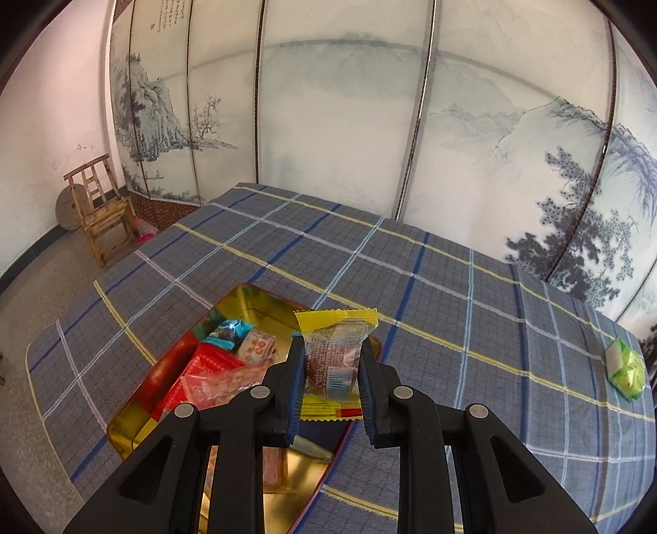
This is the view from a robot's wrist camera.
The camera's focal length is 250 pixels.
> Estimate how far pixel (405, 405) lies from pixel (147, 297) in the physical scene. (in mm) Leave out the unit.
381
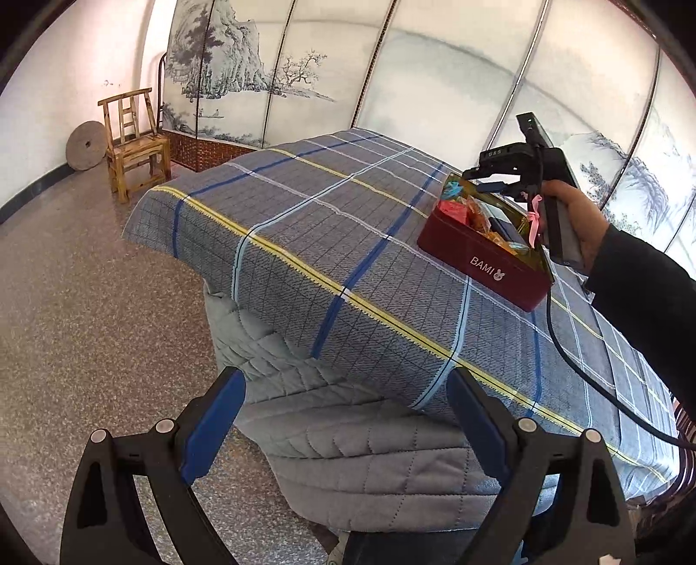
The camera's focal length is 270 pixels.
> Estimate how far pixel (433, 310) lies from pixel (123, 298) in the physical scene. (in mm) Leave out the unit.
1101
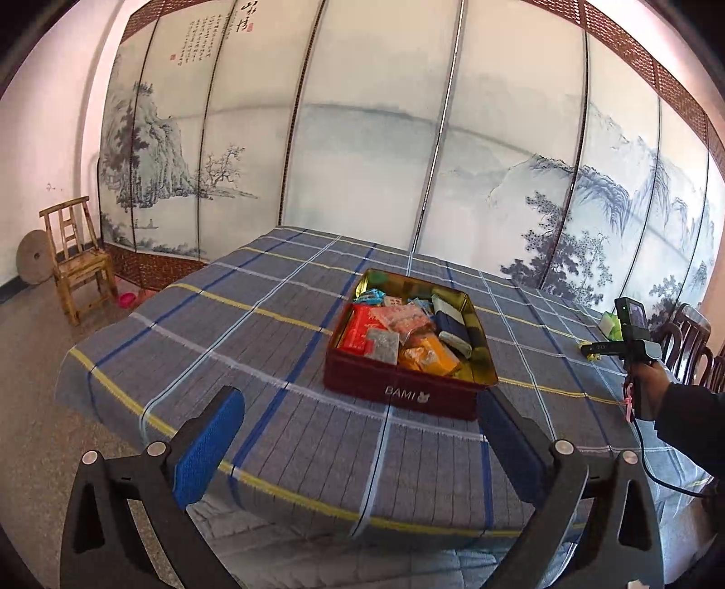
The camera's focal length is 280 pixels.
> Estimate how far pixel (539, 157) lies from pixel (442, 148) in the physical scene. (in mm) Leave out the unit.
342
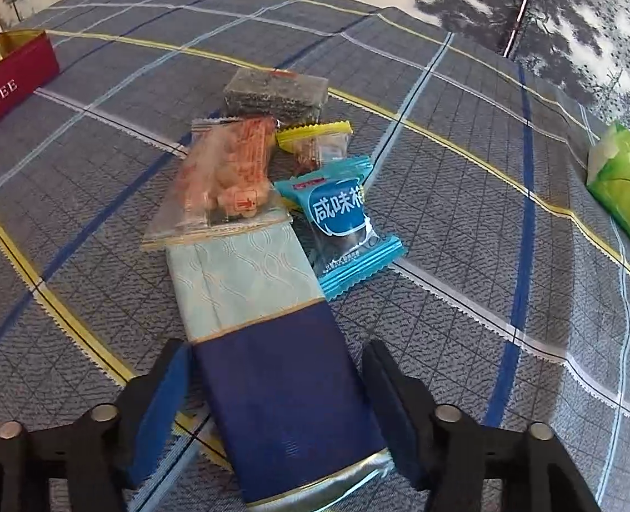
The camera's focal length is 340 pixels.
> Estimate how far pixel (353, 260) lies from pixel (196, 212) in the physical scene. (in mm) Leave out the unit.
66
